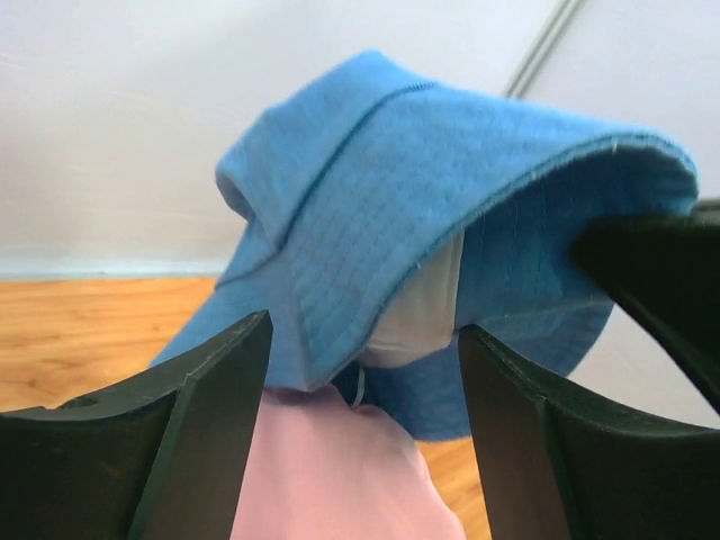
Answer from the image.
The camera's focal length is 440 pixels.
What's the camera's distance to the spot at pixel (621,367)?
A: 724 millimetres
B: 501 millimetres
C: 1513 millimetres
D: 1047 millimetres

A

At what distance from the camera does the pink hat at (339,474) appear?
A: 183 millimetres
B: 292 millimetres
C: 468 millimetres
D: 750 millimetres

A

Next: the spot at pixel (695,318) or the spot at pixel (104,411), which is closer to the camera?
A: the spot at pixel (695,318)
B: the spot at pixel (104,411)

B

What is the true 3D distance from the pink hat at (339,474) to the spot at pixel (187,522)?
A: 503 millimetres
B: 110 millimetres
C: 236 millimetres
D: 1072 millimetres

B

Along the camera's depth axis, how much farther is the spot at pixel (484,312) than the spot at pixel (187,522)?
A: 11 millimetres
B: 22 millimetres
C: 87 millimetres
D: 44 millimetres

D

